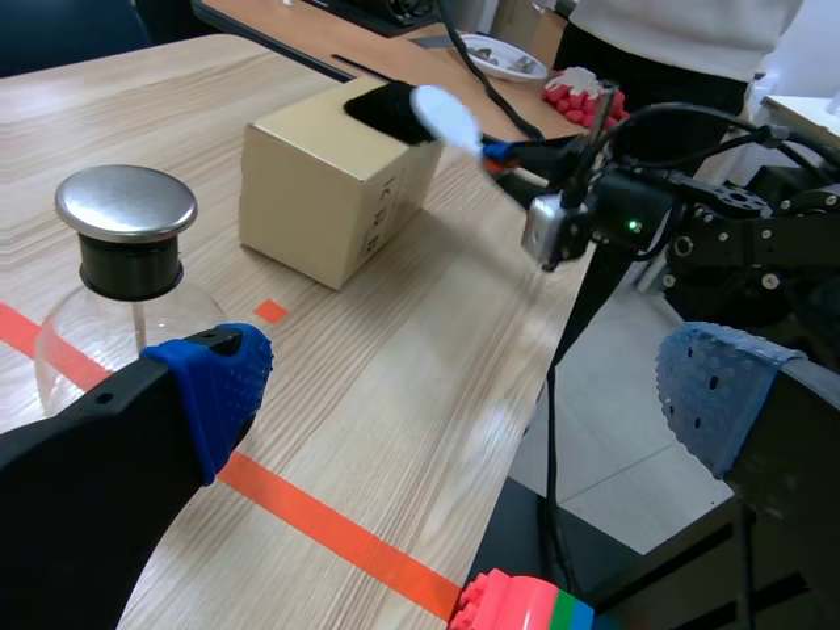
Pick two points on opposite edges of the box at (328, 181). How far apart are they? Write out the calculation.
Actual size ≈ 14.2 cm
Endpoints: (266, 116), (386, 241)
Size in pixels = √((386 − 266)² + (241 − 116)²) = 173 px
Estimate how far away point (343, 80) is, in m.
0.731
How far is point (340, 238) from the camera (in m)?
0.383
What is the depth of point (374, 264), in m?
0.455
